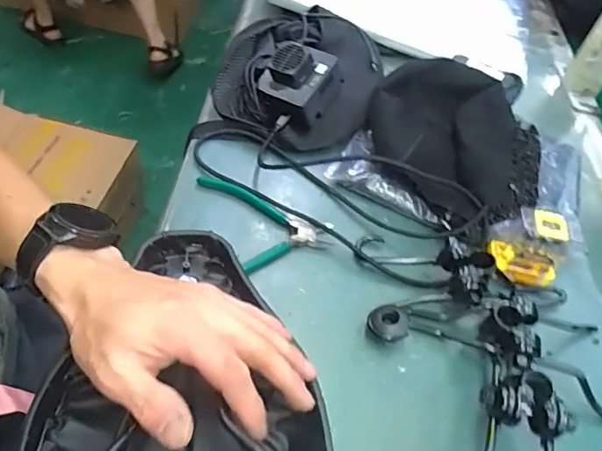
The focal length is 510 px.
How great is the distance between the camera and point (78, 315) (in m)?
0.309

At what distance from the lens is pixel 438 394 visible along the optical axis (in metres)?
0.434

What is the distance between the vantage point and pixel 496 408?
15.52 inches

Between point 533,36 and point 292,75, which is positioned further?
point 533,36

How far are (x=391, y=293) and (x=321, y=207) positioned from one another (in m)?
0.121

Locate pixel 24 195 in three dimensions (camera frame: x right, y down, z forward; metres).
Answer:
(-0.193, -0.021, 0.353)

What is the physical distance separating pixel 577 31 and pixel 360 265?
2.163 feet

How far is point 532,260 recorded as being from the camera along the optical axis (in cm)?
49.2

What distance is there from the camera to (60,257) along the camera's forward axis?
330 mm

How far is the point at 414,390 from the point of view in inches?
17.07

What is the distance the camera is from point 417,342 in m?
0.465

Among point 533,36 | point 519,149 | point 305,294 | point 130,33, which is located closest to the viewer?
point 305,294

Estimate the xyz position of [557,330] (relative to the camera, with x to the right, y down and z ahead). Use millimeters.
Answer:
(235, 96, 469)

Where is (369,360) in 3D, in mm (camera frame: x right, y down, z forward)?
(60, 117, 446)

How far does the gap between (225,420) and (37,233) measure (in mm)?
172

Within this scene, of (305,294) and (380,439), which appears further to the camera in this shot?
(305,294)

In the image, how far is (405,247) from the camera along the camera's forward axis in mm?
522

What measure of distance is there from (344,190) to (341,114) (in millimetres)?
100

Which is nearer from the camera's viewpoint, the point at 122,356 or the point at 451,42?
the point at 122,356

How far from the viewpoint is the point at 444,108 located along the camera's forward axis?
632mm

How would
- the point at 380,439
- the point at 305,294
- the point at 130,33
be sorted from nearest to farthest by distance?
the point at 380,439
the point at 305,294
the point at 130,33

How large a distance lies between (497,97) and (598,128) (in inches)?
8.52

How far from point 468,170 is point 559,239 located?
4.60 inches
